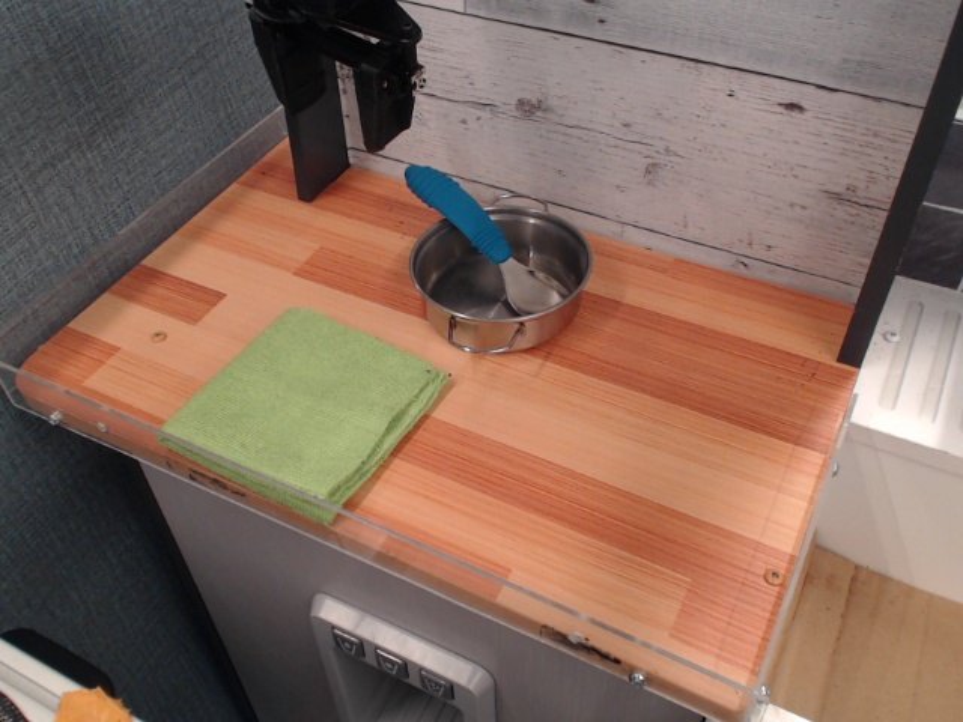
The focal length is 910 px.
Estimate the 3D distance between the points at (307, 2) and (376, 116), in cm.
5.6
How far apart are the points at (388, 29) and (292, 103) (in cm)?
8.9
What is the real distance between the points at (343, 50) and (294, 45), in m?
0.040
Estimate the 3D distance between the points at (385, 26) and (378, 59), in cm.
1.5
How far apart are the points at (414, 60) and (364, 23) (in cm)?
2.7
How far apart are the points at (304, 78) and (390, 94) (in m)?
0.069
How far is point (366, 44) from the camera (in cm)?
41.6
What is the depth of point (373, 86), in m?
0.405
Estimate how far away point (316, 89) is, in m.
0.470
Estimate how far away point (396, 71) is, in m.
0.404
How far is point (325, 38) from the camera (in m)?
0.420
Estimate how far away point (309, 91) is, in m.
0.466
